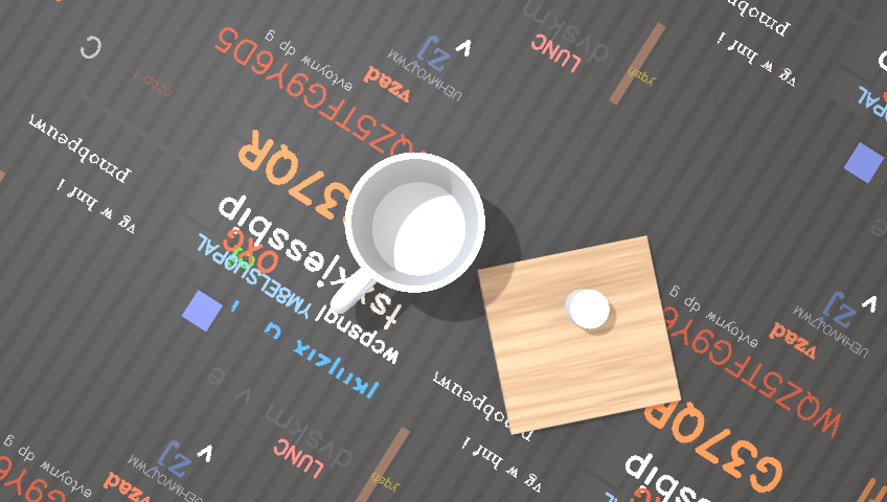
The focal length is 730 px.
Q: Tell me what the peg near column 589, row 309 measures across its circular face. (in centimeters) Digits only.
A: 2.3
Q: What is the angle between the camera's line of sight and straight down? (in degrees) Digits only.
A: 1
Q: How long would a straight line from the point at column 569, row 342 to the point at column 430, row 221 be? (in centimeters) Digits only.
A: 11.2
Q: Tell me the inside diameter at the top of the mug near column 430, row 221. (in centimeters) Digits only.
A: 6.7
